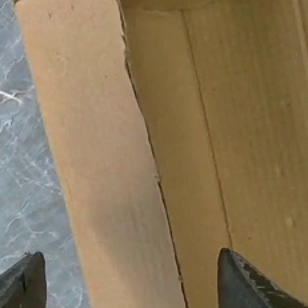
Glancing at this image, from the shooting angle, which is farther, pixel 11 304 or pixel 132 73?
pixel 132 73

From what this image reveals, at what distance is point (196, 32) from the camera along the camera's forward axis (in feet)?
0.77

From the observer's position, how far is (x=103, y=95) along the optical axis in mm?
146

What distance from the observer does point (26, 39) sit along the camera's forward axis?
0.550 feet

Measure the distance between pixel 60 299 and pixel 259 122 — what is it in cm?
16.4

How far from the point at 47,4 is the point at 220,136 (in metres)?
0.11

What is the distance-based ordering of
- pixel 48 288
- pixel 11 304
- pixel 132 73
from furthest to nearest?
pixel 48 288 → pixel 132 73 → pixel 11 304

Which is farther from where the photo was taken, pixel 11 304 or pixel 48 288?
pixel 48 288

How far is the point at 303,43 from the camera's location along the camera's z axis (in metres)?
0.21

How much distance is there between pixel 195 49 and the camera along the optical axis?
0.24m

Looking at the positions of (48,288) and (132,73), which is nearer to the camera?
(132,73)

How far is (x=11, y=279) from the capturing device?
0.12 metres

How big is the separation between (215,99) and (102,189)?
96 mm

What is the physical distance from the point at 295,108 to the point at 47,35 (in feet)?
0.36

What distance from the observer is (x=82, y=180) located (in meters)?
0.16

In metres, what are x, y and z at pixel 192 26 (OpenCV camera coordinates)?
(0.017, -0.055, 0.234)

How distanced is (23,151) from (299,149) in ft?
0.52

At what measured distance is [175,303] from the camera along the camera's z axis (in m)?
0.14

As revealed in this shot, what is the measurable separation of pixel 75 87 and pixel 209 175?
0.11 meters

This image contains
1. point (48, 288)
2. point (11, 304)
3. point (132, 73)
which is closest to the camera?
point (11, 304)

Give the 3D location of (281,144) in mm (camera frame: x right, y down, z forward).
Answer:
(54, -4, 223)

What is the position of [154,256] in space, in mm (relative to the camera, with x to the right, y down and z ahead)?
(0, 29, 145)

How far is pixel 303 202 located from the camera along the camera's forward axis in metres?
0.22
